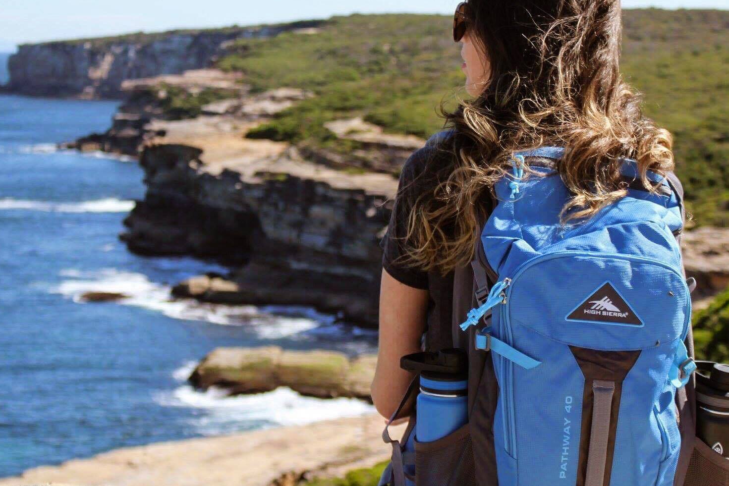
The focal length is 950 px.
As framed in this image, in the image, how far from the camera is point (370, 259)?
32915 millimetres

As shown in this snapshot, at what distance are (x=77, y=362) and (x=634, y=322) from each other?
2602 cm

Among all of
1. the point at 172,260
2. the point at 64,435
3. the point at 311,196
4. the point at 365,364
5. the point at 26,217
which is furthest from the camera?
the point at 26,217

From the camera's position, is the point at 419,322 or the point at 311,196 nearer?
the point at 419,322

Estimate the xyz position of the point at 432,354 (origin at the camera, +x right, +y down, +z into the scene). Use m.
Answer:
(0.19, 0.31, 2.60)

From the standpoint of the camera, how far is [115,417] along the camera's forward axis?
2267cm

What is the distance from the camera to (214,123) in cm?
4856

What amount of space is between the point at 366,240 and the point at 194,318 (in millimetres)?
6331

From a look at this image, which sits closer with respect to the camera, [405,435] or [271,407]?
[405,435]

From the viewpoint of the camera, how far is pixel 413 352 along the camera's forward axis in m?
2.77

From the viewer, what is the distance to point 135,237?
42634 millimetres

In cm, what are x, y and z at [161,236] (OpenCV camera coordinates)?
(-898, -31, 4217)

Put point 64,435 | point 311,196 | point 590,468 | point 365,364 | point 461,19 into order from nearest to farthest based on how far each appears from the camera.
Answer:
point 590,468, point 461,19, point 64,435, point 365,364, point 311,196

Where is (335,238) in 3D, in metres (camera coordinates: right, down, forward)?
(-1.02, -0.18, 33.65)

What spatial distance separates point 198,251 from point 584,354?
132ft

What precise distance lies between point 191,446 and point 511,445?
17.2m

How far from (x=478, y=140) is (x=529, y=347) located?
1.97ft

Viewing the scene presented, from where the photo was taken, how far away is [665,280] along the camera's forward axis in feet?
7.41

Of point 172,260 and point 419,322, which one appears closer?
point 419,322

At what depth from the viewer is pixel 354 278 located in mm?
33745

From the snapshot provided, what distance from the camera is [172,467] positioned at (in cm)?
1752

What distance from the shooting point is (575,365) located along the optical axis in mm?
2244

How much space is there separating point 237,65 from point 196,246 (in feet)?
124
